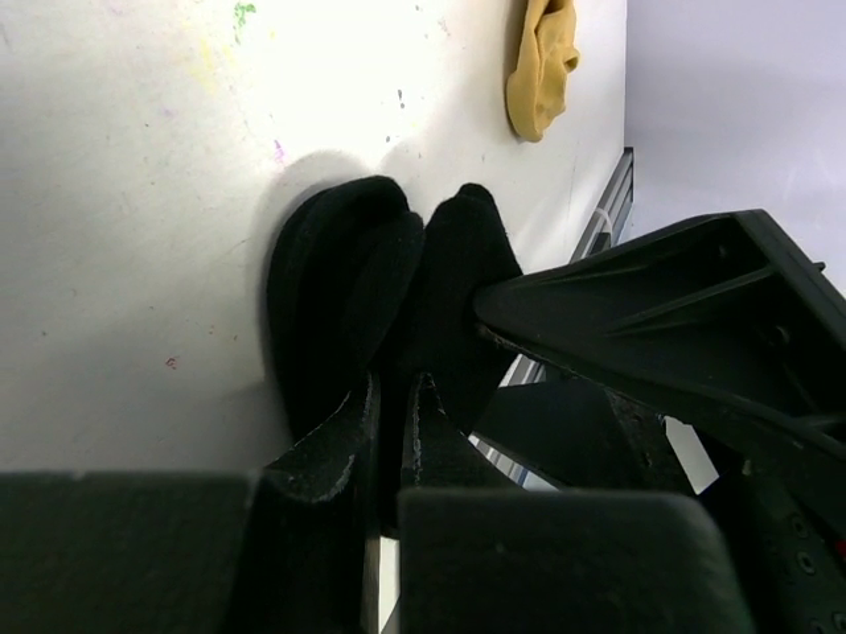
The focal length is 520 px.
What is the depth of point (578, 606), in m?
0.029
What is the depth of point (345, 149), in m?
0.152
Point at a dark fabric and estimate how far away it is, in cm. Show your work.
Location: (345, 258)
Edges: (282, 395), (383, 177)
Size in pixels = √((383 - 282)² + (395 - 177)²) = 240 px
True size ≈ 6.7 cm
Distance from the camera = focal length × true size / size in pixels = 520 × 6.7 / 240 = 14.5 cm
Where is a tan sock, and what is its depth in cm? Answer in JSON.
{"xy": [547, 58], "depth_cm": 25.6}
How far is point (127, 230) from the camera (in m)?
0.098
